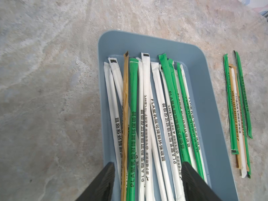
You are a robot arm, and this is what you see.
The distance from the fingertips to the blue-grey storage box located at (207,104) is 15.9 cm.
